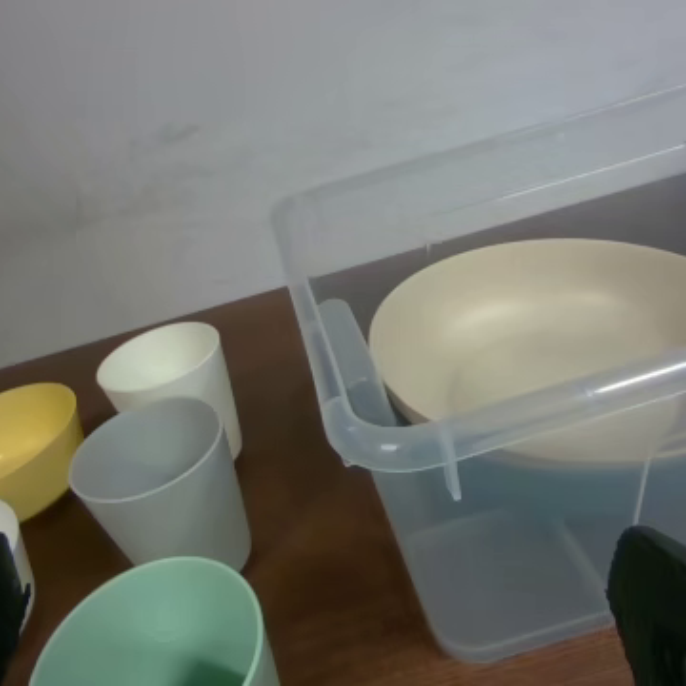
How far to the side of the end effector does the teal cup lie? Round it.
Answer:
Left: 6 cm.
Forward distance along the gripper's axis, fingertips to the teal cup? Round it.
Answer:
9 cm.
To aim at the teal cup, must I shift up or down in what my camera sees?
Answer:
Down.
